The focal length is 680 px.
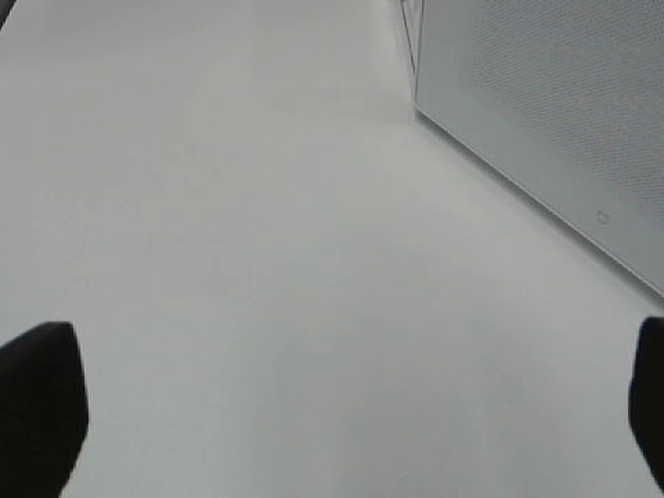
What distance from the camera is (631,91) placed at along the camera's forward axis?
0.351 m

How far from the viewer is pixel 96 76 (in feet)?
1.914

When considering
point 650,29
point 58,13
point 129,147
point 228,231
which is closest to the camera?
point 650,29

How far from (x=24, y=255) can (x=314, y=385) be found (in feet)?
0.714

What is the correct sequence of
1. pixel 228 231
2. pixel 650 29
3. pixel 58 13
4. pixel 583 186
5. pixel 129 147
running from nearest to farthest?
pixel 650 29
pixel 583 186
pixel 228 231
pixel 129 147
pixel 58 13

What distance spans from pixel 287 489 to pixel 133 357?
121mm

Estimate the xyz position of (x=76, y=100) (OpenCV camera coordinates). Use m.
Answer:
(-0.209, -0.122, 0.564)

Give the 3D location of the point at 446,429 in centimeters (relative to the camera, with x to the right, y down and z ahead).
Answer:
(6.1, 9.5, 37.1)

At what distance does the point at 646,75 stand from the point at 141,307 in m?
0.317

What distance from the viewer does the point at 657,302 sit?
0.417 meters

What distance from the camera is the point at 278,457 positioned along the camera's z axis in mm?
367

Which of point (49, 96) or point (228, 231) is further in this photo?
point (49, 96)

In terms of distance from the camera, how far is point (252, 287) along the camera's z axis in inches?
17.18

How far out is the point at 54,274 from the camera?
1.480 ft

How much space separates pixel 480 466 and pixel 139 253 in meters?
0.251

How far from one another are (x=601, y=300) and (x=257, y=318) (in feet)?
0.688

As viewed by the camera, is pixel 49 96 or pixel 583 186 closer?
pixel 583 186

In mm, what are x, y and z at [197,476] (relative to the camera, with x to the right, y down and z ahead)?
(-68, 115, 363)

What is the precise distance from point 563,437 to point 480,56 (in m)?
0.236

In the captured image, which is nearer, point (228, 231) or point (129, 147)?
point (228, 231)

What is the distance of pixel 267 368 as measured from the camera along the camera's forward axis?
400mm

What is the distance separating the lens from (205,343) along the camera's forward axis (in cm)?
41.3

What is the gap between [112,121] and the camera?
54.6 cm
